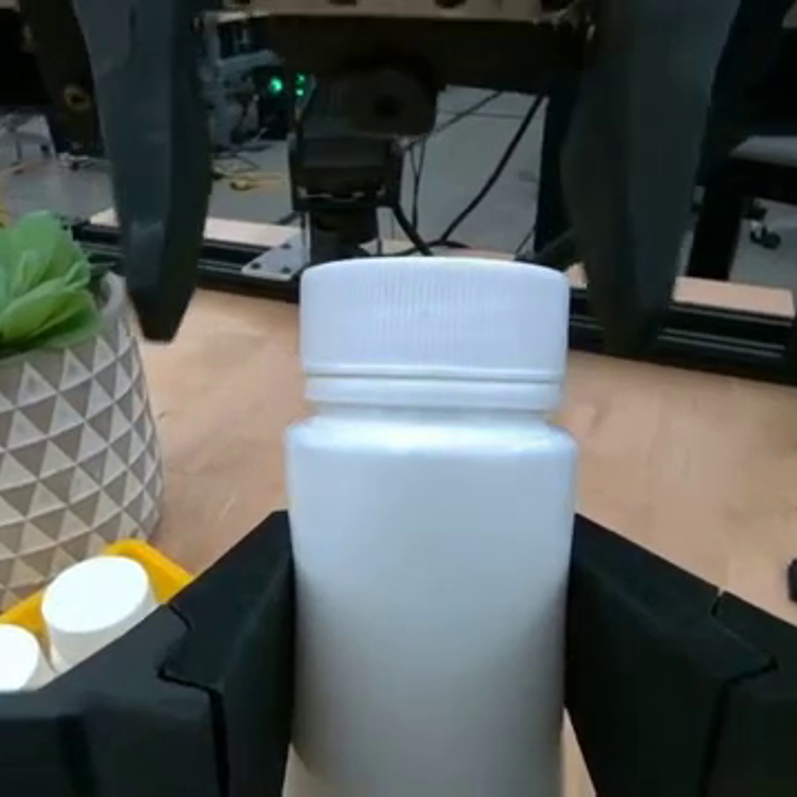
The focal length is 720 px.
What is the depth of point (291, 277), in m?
0.622
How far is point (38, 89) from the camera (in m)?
0.155
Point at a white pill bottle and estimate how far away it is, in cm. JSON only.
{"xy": [428, 510], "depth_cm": 8.0}
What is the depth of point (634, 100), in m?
0.097
